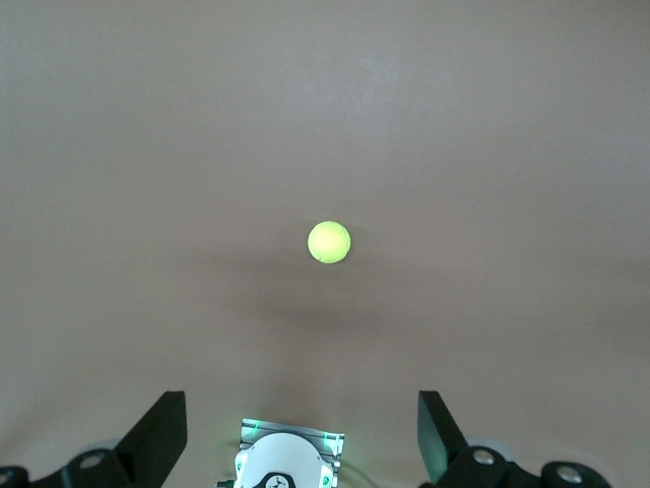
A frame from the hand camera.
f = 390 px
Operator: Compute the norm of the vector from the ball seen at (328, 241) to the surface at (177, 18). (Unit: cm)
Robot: 39.9 centimeters
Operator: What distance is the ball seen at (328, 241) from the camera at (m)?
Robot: 0.599 meters
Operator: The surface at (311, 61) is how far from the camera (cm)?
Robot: 58.3 centimeters
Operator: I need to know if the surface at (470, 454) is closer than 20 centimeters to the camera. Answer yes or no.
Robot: yes
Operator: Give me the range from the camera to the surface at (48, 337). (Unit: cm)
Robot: 71.0 centimeters
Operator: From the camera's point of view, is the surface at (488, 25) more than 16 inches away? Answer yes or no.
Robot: yes
